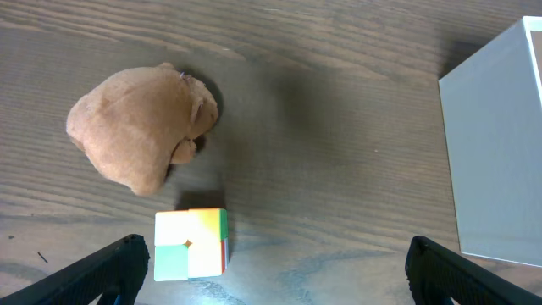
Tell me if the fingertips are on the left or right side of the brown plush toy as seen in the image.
right
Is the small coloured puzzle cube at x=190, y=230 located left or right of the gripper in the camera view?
left
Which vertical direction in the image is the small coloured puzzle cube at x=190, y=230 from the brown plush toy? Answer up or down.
down
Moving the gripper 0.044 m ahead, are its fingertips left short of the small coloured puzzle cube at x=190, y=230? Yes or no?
yes
